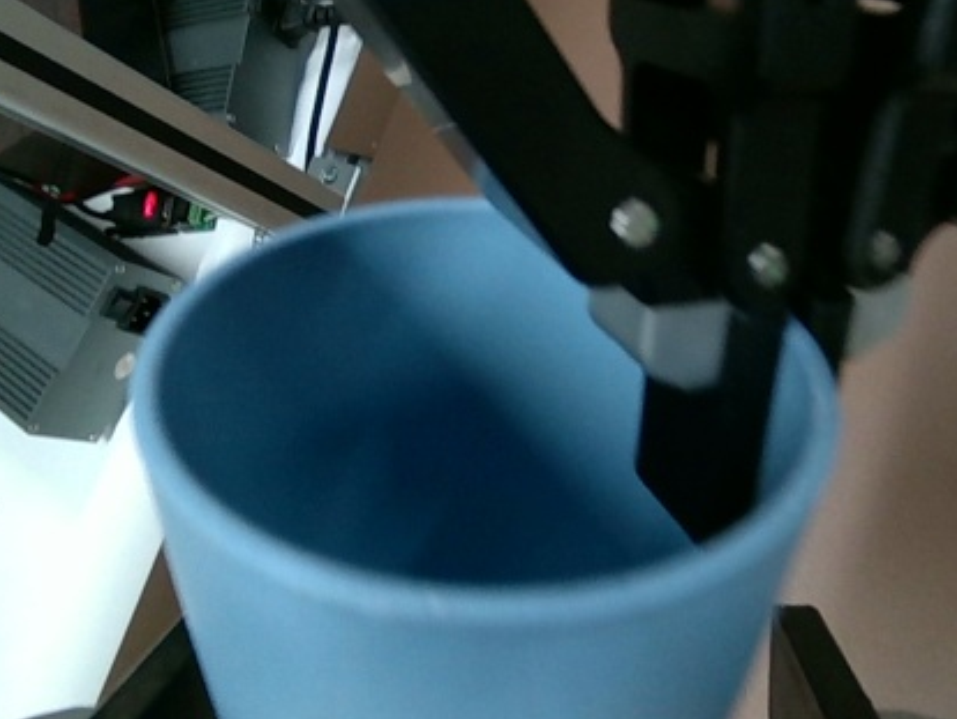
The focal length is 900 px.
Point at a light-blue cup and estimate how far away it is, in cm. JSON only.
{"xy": [458, 627], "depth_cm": 8.2}
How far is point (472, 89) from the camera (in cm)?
9.3
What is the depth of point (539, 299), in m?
0.147
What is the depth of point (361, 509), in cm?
15.2
